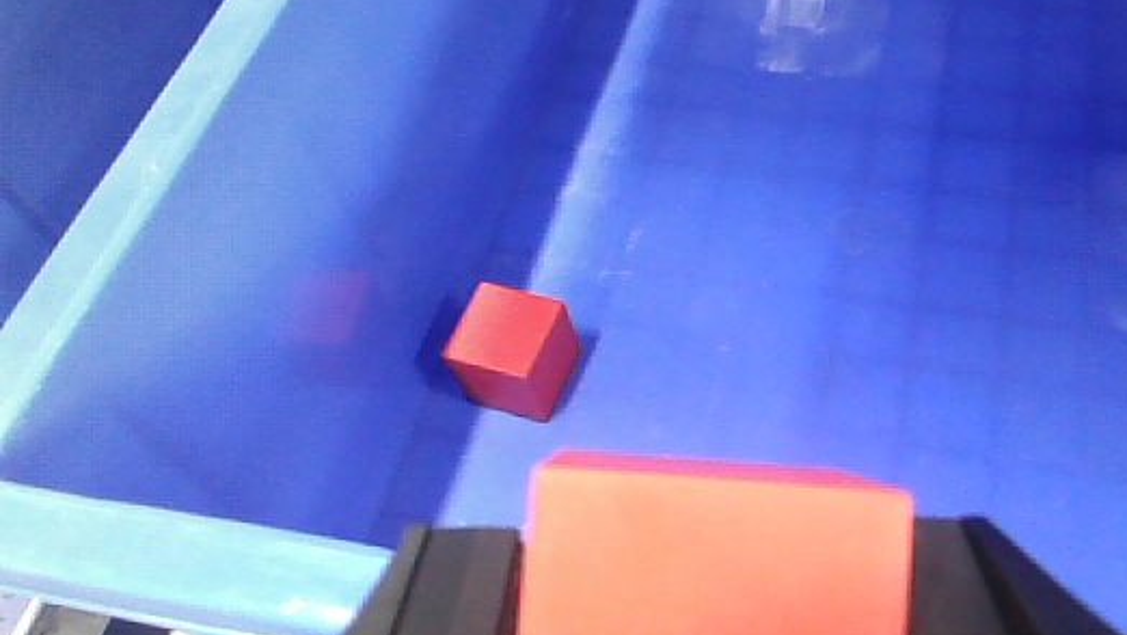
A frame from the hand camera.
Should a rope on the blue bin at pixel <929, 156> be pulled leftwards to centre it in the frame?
Yes
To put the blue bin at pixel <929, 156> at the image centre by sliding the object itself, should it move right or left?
Left
